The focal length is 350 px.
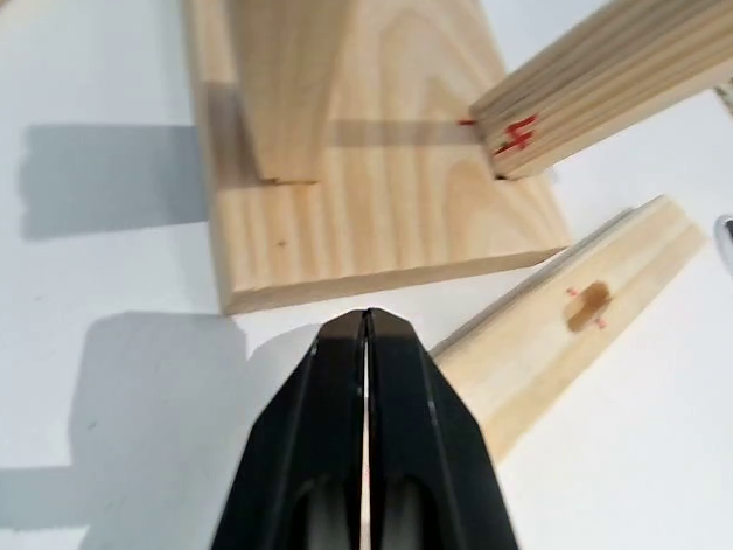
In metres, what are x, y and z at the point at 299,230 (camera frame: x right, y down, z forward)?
(-0.022, -0.014, 0.115)

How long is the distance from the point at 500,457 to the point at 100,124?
17.9 centimetres

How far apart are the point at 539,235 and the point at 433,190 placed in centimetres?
5.3

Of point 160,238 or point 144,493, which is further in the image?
point 160,238

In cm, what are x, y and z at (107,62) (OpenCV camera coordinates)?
(-9.5, -7.8, 13.4)

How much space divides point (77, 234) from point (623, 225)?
22.8 centimetres

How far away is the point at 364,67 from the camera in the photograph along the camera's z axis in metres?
0.149

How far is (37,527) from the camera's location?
0.084 m

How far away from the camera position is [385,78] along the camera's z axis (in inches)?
5.95

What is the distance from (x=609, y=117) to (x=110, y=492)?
195mm

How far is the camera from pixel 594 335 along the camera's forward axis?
0.479 feet

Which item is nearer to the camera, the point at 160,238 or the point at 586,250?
the point at 160,238

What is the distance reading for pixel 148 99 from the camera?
0.135 meters

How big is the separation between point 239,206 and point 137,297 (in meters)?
0.043

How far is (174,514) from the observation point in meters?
0.095

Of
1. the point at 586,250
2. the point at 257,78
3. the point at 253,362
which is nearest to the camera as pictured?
the point at 257,78

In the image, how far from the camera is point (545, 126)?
0.455 feet

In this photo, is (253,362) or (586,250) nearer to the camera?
(253,362)

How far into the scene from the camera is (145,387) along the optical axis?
4.07 inches

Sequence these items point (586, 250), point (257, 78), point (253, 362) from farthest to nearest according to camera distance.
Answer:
point (586, 250) → point (253, 362) → point (257, 78)

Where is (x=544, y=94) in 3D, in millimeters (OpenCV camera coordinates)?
(65, -65, 133)

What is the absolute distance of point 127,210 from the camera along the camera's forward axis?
4.69 inches

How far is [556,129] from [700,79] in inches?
1.63
